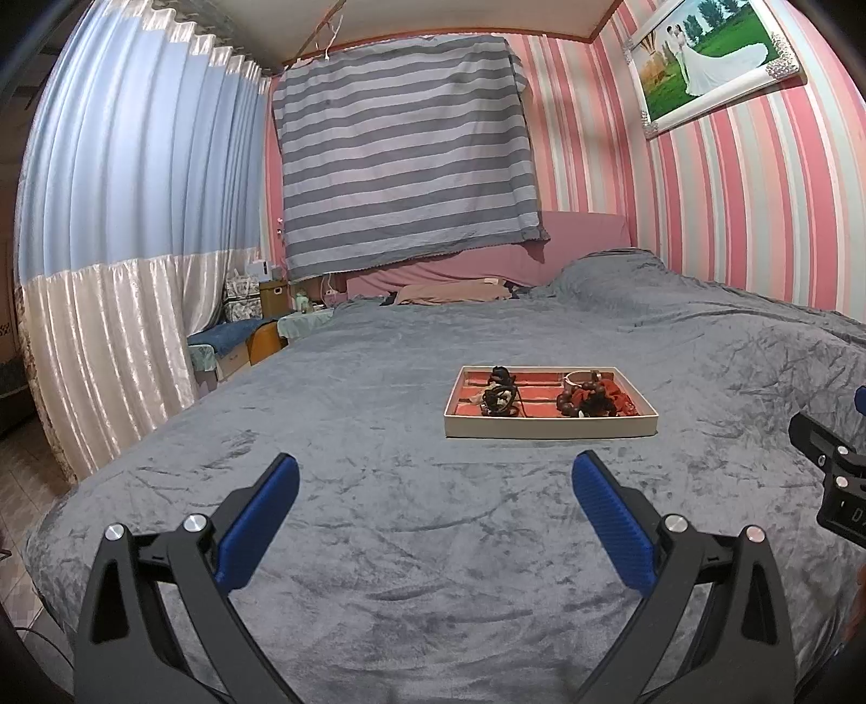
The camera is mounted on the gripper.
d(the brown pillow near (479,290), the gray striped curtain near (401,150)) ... 108.4 cm
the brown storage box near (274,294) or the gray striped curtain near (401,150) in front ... The gray striped curtain
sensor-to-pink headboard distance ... 201.7 cm
